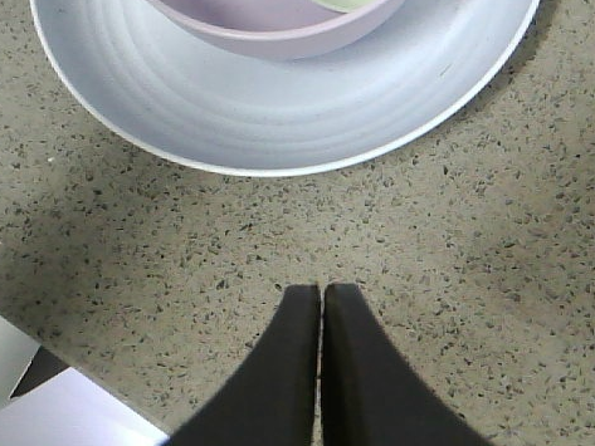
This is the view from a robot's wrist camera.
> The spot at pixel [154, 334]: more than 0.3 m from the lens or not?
no
